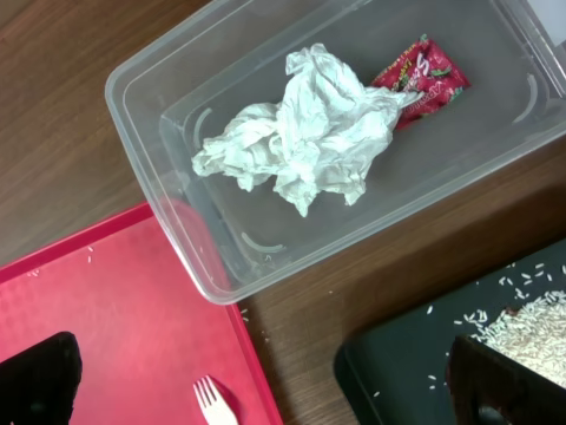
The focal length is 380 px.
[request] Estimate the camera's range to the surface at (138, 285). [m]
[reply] about 0.37 m
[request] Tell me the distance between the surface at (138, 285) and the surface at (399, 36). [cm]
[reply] about 33 cm
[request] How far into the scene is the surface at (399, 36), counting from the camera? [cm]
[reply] about 33 cm
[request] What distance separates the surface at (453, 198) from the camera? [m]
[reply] about 0.33 m
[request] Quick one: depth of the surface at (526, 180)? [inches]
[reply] about 13 in
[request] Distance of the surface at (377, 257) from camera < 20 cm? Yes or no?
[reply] no
